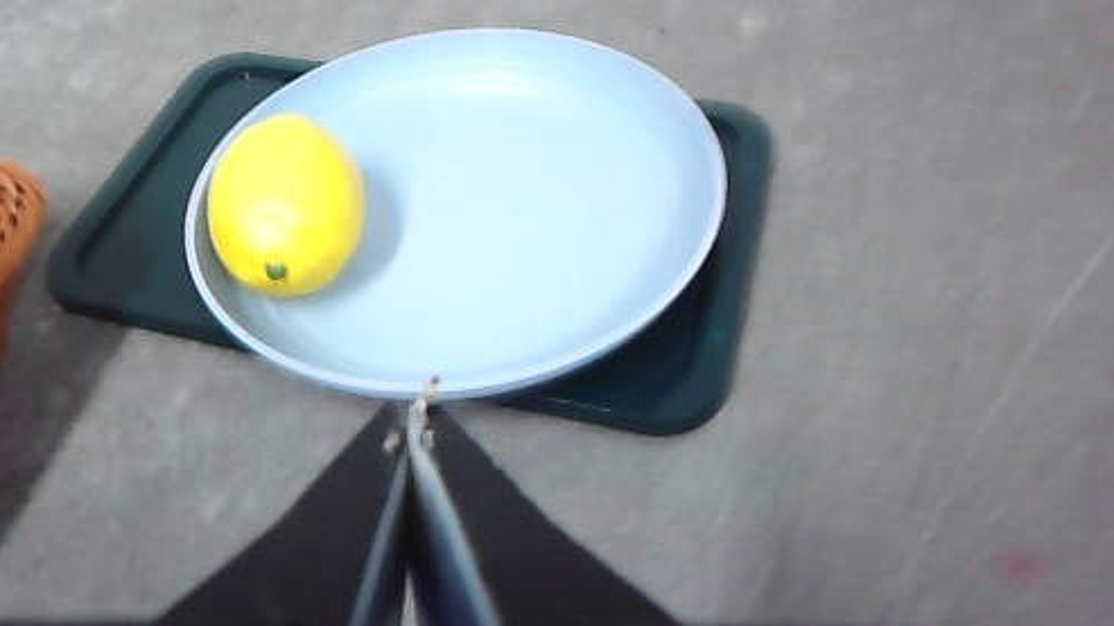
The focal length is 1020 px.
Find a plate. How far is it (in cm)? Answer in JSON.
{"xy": [545, 177], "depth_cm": 40.2}
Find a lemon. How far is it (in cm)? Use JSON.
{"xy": [285, 190], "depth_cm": 34.7}
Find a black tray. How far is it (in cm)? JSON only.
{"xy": [118, 270], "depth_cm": 41.0}
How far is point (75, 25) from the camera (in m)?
0.564
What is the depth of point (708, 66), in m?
0.458
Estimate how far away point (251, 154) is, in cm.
36.0
